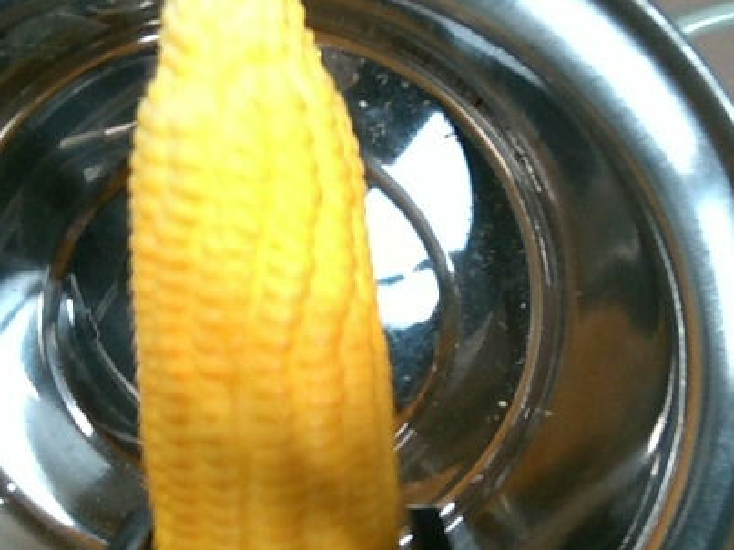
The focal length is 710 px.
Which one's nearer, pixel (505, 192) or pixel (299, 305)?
Should be pixel (299, 305).

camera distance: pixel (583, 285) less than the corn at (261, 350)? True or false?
false

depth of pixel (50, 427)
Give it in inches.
9.1 inches, roughly.

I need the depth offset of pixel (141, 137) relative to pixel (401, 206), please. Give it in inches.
About -4.8 inches.

